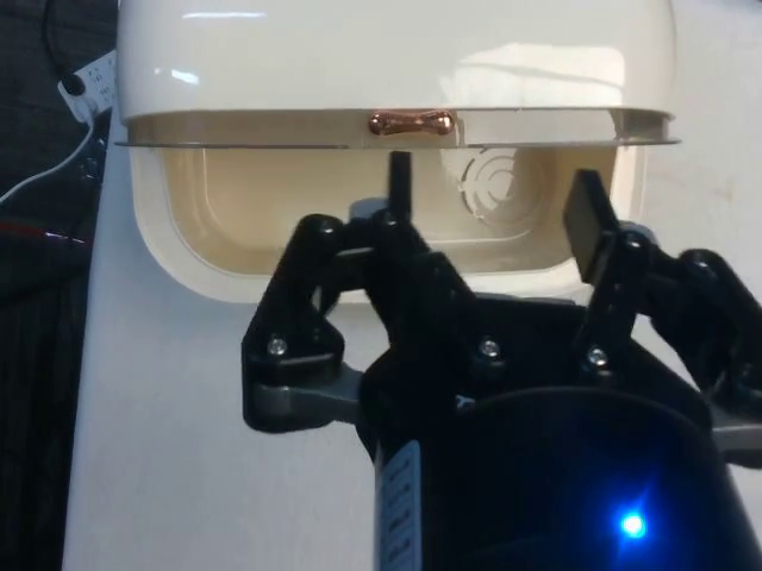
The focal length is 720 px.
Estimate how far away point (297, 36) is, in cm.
35.7
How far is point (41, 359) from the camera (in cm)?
130.1
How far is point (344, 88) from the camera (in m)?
0.357
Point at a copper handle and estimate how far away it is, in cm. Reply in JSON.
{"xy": [385, 124], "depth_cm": 36.4}
